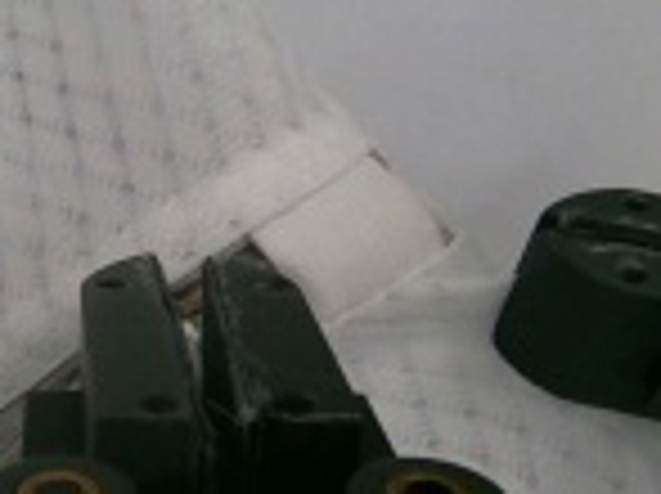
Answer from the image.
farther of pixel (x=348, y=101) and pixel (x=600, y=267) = pixel (x=348, y=101)
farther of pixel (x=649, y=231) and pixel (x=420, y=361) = pixel (x=420, y=361)
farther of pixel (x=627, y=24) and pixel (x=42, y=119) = pixel (x=627, y=24)
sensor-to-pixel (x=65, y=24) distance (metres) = 0.157
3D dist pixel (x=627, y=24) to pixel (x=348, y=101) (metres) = 0.114
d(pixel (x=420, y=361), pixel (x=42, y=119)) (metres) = 0.075
